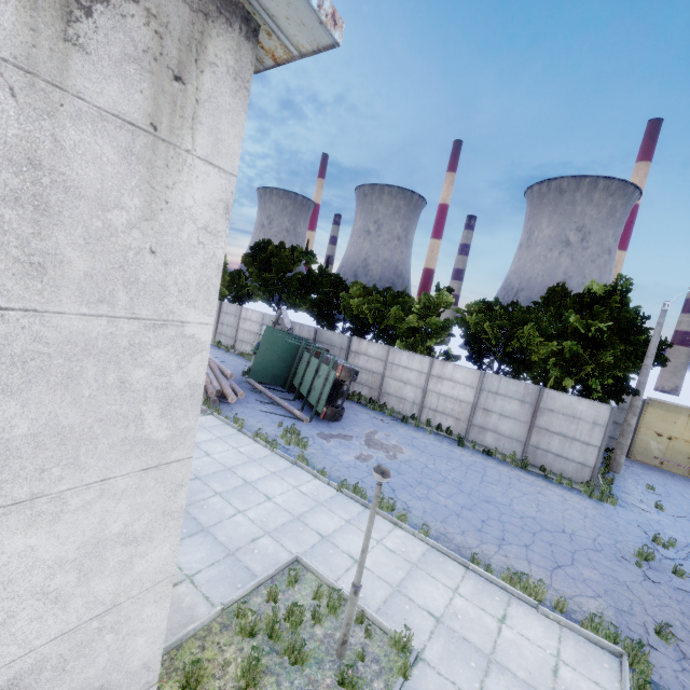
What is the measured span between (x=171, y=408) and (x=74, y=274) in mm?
1365

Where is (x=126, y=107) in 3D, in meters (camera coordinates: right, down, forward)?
(-1.51, -1.65, 2.39)

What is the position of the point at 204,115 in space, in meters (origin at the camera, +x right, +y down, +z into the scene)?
(-1.15, -1.87, 2.82)

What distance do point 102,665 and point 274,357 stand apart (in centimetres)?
1735

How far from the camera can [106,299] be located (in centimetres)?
256

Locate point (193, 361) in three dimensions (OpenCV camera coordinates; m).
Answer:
(-1.43, 0.16, 3.25)

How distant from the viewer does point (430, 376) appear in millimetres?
19375

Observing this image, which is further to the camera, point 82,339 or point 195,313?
point 195,313

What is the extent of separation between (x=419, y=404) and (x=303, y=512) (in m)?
11.7

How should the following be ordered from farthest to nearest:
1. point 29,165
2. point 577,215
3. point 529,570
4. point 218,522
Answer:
point 577,215 > point 529,570 > point 218,522 > point 29,165

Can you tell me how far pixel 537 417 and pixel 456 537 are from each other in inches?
361

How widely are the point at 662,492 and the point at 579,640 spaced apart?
46.0 feet

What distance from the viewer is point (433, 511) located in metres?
10.8

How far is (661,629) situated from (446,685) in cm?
555

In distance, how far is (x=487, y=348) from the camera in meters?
21.2

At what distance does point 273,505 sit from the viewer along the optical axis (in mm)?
9445

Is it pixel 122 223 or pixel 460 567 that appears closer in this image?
pixel 122 223

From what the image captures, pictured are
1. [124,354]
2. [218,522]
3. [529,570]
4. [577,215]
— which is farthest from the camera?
[577,215]

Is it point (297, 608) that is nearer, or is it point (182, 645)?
point (182, 645)

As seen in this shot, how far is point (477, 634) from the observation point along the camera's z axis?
6.72m

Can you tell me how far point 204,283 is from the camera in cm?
315

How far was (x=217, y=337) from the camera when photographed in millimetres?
30906

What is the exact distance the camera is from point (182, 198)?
2.83 meters
